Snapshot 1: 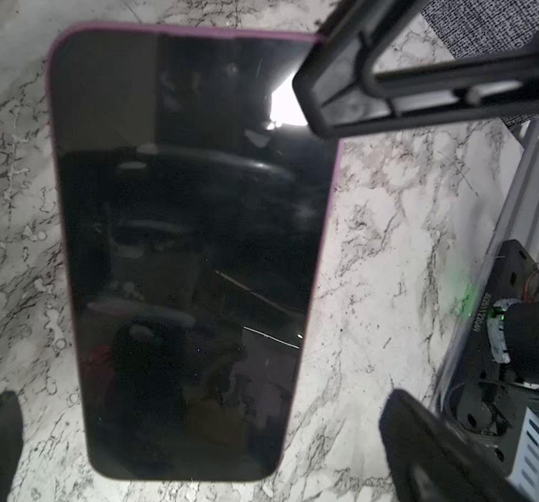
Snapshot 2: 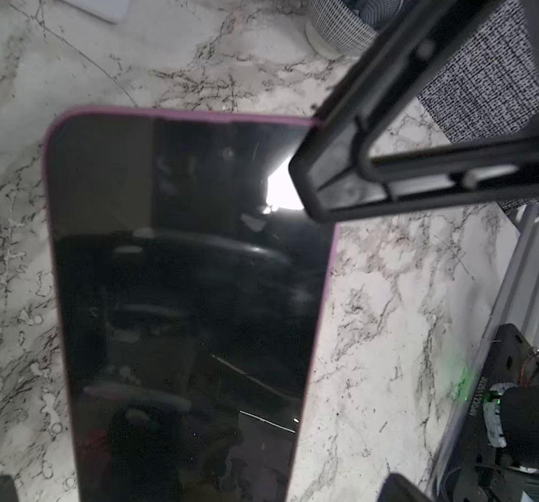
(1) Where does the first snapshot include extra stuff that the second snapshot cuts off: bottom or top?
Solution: Bottom
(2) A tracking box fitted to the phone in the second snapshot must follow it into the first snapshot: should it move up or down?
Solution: Up
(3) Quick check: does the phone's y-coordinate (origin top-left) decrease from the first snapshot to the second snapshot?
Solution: No
